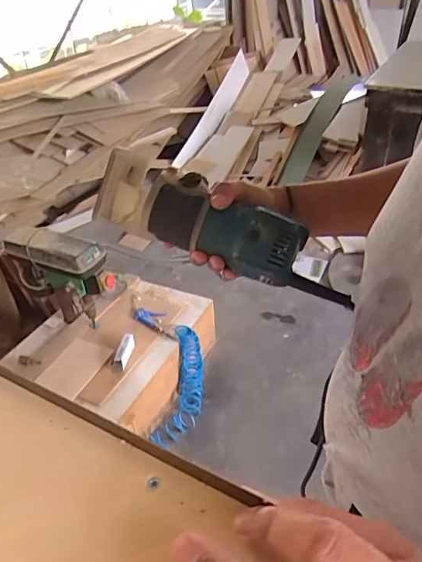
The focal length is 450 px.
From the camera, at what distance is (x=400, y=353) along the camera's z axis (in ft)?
1.02

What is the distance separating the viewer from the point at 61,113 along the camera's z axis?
2.46 meters

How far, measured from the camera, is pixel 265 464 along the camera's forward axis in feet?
5.09

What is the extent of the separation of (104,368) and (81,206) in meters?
1.51

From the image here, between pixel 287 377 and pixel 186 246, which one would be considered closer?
pixel 186 246

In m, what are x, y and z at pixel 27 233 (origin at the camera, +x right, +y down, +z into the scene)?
(-0.666, -0.173, 1.625)

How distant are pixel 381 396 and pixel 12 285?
189.6 centimetres

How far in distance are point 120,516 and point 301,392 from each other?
67.05 inches

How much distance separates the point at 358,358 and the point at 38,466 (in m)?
0.27

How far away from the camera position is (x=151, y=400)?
1623 mm

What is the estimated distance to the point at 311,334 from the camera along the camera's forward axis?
6.414 feet

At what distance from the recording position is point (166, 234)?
487mm

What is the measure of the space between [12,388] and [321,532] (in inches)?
7.16

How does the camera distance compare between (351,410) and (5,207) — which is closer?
(351,410)

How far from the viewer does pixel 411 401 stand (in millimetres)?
294

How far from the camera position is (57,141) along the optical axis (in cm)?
245.4

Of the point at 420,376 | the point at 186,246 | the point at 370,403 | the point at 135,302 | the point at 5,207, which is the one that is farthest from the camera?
the point at 5,207

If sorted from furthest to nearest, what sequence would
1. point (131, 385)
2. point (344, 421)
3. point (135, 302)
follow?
point (135, 302) > point (131, 385) > point (344, 421)

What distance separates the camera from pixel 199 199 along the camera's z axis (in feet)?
1.54

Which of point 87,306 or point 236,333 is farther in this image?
point 236,333

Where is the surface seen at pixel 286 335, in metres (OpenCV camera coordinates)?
(0.340, 0.247, 2.023)

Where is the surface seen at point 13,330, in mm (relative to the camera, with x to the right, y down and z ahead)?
(-887, 224, 2011)

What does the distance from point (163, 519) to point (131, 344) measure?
4.630ft
